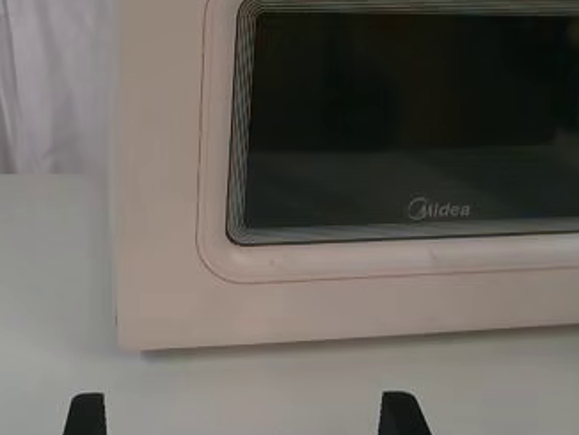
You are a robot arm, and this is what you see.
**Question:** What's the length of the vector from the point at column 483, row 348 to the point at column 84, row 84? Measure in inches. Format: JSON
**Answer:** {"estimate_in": 17.2}

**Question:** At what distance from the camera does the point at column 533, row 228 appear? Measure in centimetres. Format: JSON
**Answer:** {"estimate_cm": 40.4}

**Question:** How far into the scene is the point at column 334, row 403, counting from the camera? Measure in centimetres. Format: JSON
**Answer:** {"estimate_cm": 37.1}

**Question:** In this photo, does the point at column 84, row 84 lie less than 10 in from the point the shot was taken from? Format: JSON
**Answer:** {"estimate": false}

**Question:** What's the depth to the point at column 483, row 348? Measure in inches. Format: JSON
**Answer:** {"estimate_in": 16.6}

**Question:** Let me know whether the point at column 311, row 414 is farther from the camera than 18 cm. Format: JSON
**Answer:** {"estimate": true}

